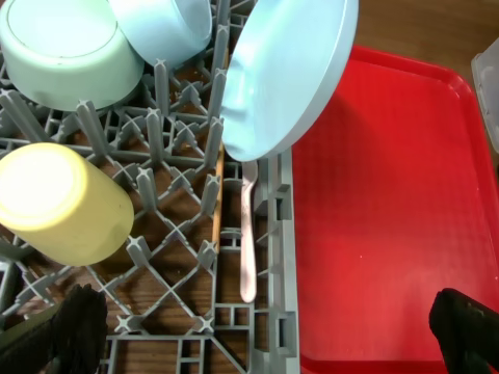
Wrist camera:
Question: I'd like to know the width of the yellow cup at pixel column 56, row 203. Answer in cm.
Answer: about 6.2 centimeters

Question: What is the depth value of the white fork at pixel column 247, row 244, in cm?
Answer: about 31.5 centimeters

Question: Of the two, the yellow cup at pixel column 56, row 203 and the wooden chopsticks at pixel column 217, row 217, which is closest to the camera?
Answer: the yellow cup

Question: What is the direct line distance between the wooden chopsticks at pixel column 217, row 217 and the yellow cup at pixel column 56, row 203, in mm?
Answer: about 141 millimeters

